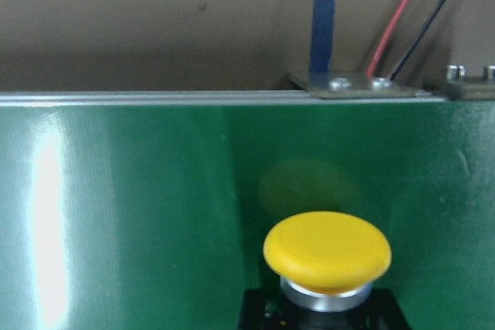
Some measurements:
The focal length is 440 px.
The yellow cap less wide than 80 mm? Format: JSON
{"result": true}

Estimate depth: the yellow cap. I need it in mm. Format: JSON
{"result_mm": 137}

